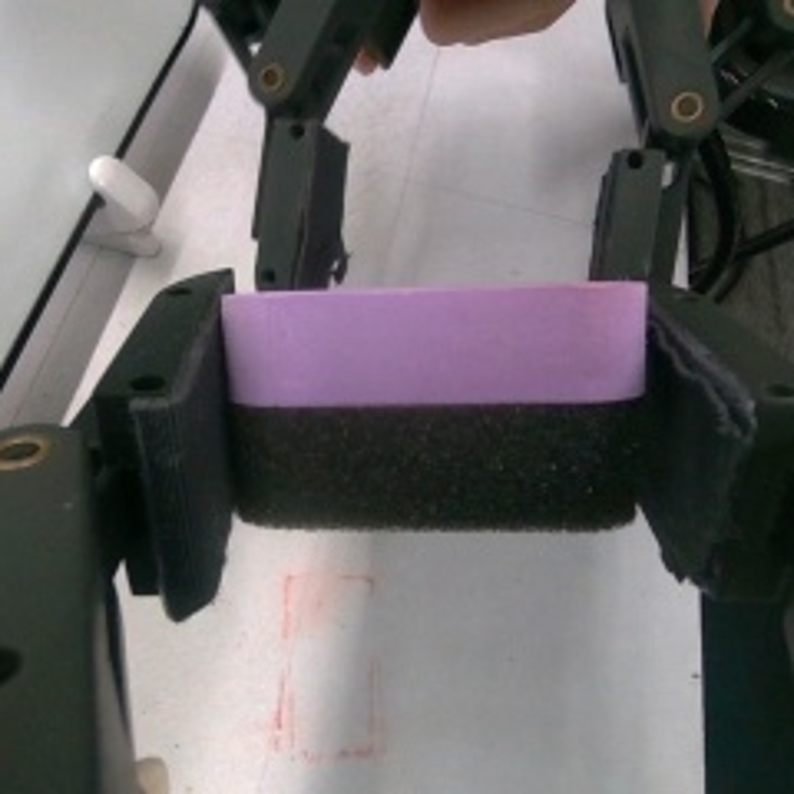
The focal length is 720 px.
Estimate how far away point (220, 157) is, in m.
0.261
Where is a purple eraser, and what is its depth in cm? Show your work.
Pixel: (494, 345)
Opposite edges: (227, 348), (643, 341)
Size in the image = sqrt((643 - 227)**2 + (348 - 341)**2) = 416 px
Real size ~ 5.1 cm
Depth = focal length * real size / size in the image = 720 * 5.1 / 416 = 8.8 cm
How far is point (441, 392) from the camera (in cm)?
8.8
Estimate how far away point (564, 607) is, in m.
0.198
